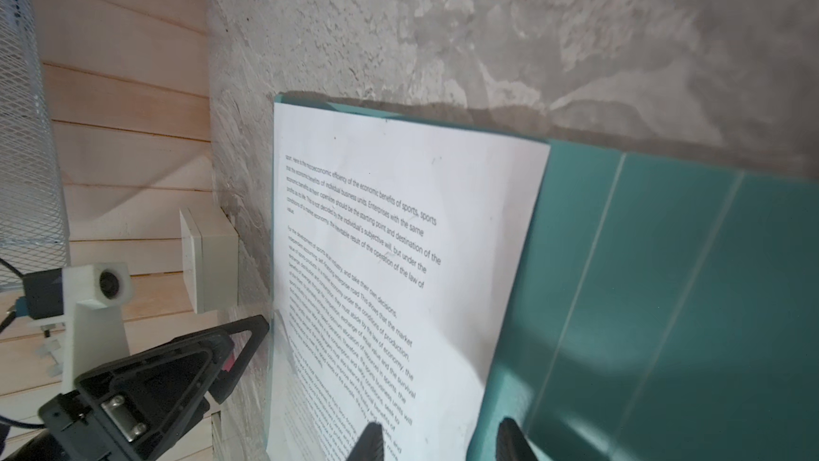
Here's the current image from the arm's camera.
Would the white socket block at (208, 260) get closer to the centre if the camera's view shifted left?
yes
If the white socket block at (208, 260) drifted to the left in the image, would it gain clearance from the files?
yes
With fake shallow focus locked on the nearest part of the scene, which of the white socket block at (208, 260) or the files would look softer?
the white socket block
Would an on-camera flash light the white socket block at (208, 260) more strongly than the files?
no
